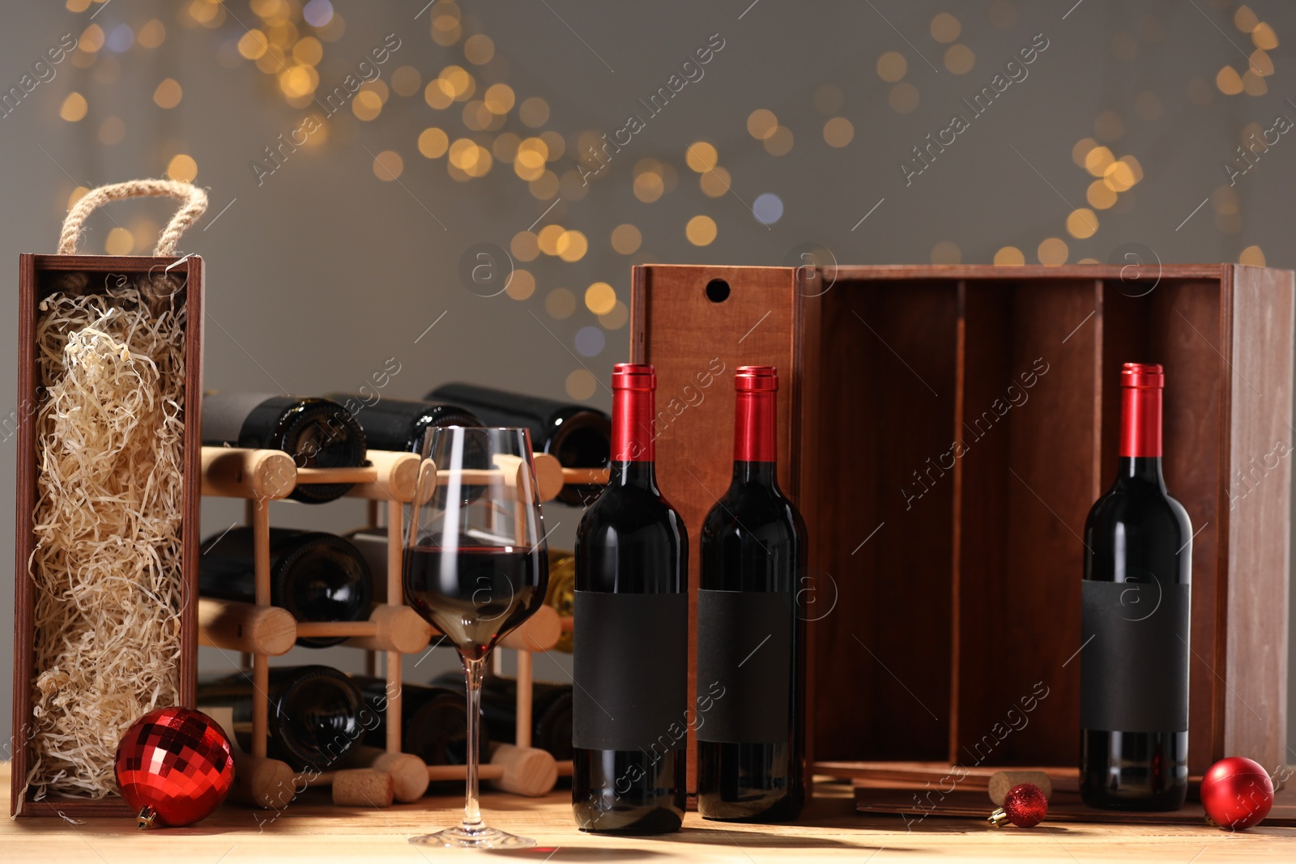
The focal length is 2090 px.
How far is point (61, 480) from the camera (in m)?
1.39
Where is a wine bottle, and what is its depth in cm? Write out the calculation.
Position in the image: (630, 639)
Edge pixels: (626, 833), (630, 363)
Span in pixels = sqrt((630 - 626)**2 + (833 - 363)**2) = 470 px
Actual span ~ 29.9 cm
Distance from the camera = focal length * actual span / span in pixels = 2090 * 29.9 / 470 = 133.0 cm
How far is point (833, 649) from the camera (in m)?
1.57
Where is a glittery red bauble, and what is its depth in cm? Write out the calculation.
Position in the image: (174, 766)
Edge pixels: (140, 827), (211, 719)
Span in pixels = sqrt((211 - 140)**2 + (827 - 719)**2) = 129 px
Actual span ~ 8.2 cm
Distance from the camera = focal length * actual span / span in pixels = 2090 * 8.2 / 129 = 132.9 cm
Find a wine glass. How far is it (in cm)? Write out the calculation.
Position in the image: (476, 574)
Edge pixels: (472, 846), (476, 430)
Span in pixels = sqrt((476 - 472)**2 + (846 - 430)**2) = 416 px
Actual span ~ 25.1 cm
Distance from the camera = focal length * actual span / span in pixels = 2090 * 25.1 / 416 = 126.1 cm
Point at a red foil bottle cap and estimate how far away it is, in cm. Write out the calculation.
Position in the image: (633, 412)
Edge pixels: (633, 461), (634, 363)
Span in pixels = sqrt((634 - 633)**2 + (461 - 363)**2) = 98 px
Actual span ~ 6.3 cm
Distance from the camera = focal length * actual span / span in pixels = 2090 * 6.3 / 98 = 134.4 cm
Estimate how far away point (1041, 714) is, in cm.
156.7
